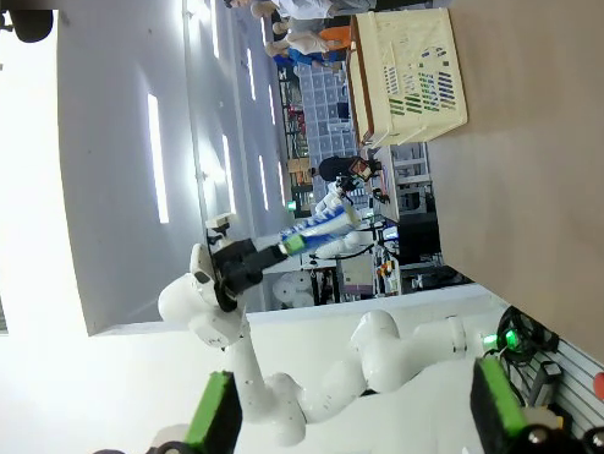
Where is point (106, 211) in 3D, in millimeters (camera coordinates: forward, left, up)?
(2771, 1303, 108)

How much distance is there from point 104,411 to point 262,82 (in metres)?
4.610

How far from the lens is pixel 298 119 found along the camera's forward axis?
5573 millimetres

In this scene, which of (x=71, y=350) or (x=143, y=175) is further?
(x=143, y=175)

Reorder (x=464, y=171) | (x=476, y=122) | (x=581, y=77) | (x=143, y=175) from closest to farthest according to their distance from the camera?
(x=581, y=77) < (x=476, y=122) < (x=464, y=171) < (x=143, y=175)

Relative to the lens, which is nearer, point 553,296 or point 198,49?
point 553,296

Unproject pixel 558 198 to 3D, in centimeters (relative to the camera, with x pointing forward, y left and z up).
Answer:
(47.8, -31.1, 3.5)

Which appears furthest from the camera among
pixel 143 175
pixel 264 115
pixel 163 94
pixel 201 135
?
pixel 264 115

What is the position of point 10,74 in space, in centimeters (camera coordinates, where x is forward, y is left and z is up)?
(229.1, 187.3, 97.3)

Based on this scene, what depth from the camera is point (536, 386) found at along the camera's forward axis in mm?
779

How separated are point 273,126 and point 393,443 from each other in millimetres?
4434

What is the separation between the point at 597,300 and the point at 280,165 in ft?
17.766

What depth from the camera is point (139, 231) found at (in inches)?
125.26

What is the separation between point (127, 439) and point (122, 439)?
0.036m

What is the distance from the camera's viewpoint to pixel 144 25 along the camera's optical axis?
11.461 ft

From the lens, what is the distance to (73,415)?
93.97 inches

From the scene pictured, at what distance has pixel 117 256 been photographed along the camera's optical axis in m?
2.828

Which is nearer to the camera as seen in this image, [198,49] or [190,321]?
[190,321]

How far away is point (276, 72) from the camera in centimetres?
577.6

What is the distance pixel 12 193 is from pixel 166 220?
1456mm

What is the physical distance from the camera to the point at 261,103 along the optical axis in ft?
18.851

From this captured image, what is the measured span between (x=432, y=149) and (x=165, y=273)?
2.799m

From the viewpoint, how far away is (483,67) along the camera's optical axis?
66.7 centimetres
